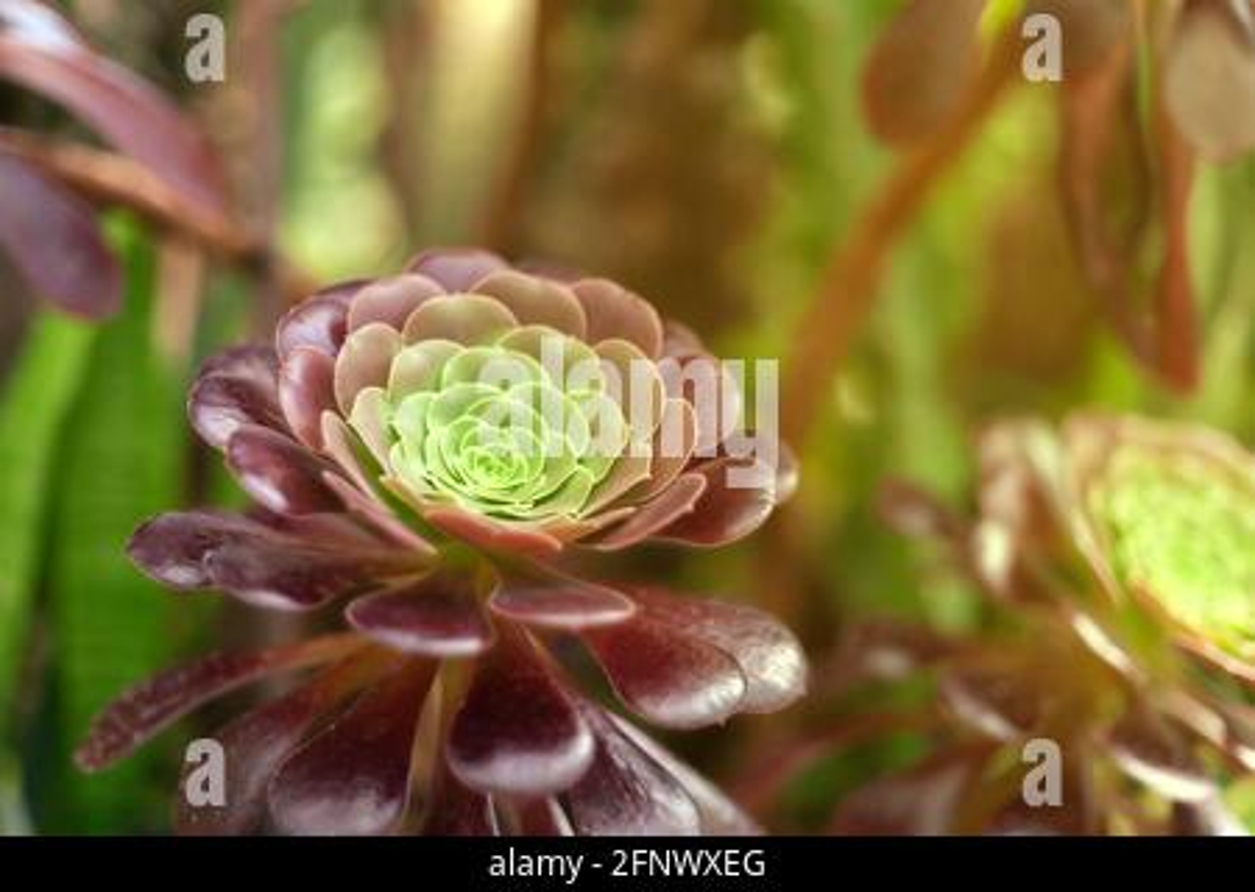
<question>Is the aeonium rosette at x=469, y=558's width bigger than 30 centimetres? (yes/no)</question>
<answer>No.</answer>
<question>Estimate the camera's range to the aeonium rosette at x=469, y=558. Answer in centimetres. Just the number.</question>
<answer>63.7</answer>
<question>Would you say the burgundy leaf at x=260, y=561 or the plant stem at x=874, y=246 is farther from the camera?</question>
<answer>plant stem</answer>
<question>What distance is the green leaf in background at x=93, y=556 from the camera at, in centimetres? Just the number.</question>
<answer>82.1</answer>
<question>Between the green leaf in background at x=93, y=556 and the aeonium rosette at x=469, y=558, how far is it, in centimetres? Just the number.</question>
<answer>22.3</answer>
